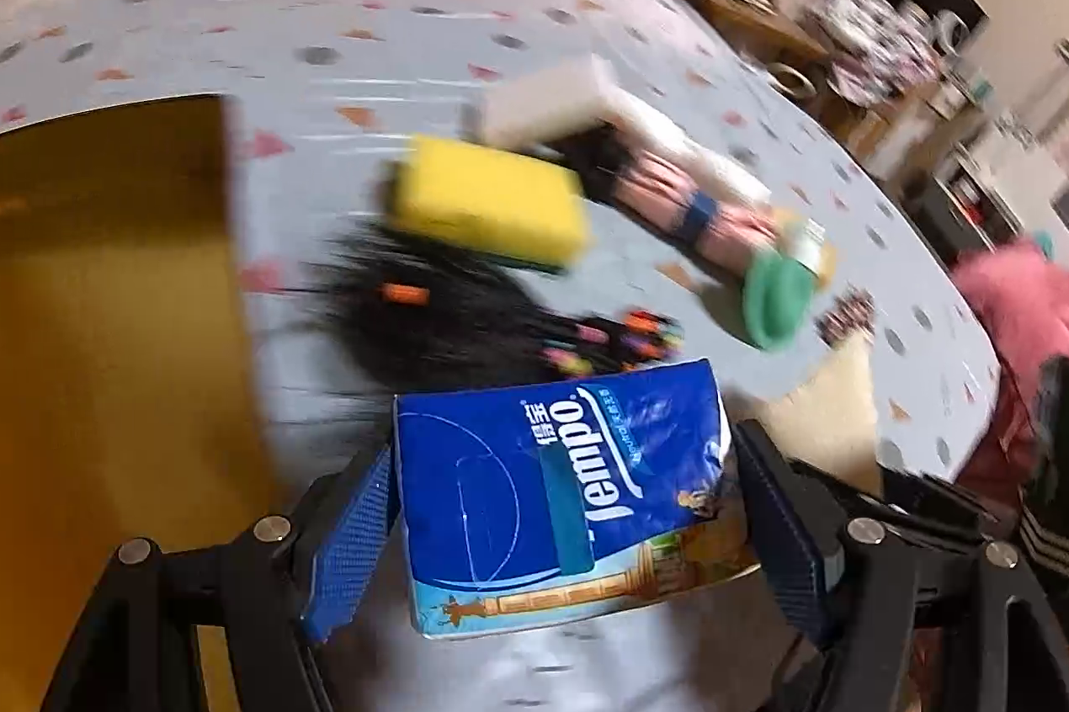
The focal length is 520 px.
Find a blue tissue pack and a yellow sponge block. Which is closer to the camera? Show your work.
Blue tissue pack: at (566, 499), depth ≈ 9.5 cm
Yellow sponge block: at (468, 195), depth ≈ 26.2 cm
Depths: 9.5 < 26.2
Closer: blue tissue pack
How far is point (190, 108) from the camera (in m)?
0.20
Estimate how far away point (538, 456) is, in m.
0.10
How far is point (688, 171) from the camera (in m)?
0.40
